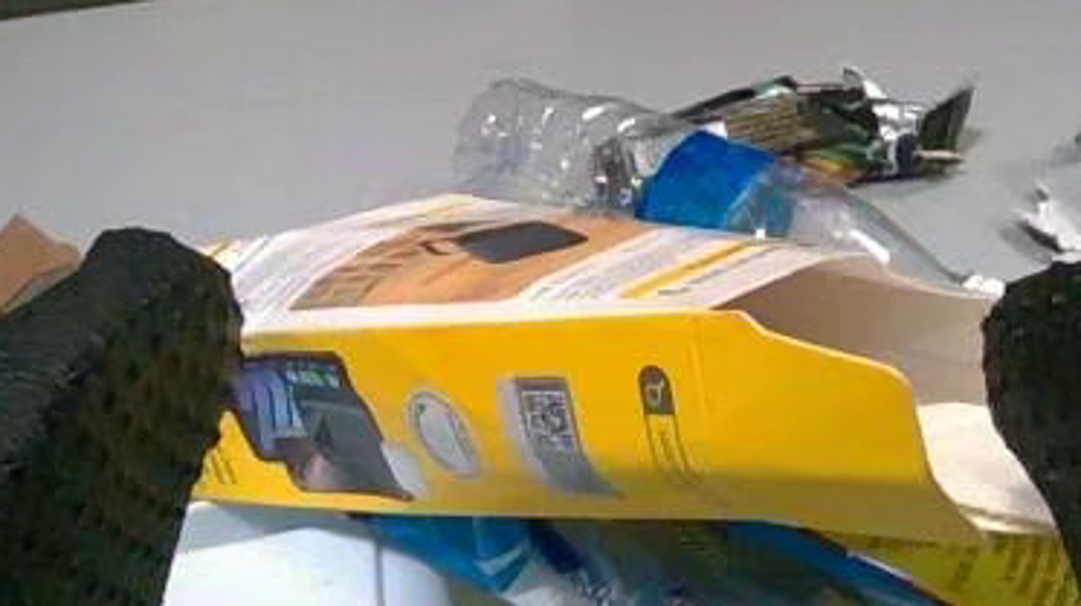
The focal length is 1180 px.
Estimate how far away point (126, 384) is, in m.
0.078
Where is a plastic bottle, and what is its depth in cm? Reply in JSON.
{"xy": [537, 146], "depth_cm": 31.1}
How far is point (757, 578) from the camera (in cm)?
17.4
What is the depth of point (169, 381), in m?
0.085
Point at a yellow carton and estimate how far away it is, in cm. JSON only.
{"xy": [456, 352], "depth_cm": 15.4}
